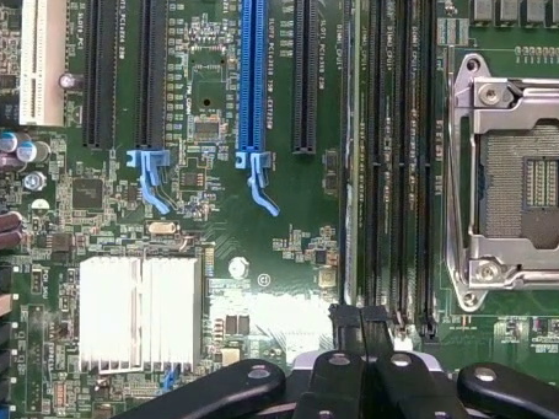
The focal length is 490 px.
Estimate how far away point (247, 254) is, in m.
0.194
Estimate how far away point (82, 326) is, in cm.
18.2
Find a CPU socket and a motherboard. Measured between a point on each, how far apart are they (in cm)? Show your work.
CPU socket: pixel (546, 203), depth ≈ 19.2 cm
Motherboard: pixel (291, 80), depth ≈ 19.5 cm
Offset in the image plane ≈ 11.3 cm
Depth offset = 19.5 - 19.2 = 0.3 cm
Distance = √(offset in the image plane² + depth offset²) = √(11.3² + 0.3²) = 11.3 cm
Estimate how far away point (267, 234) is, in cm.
19.4
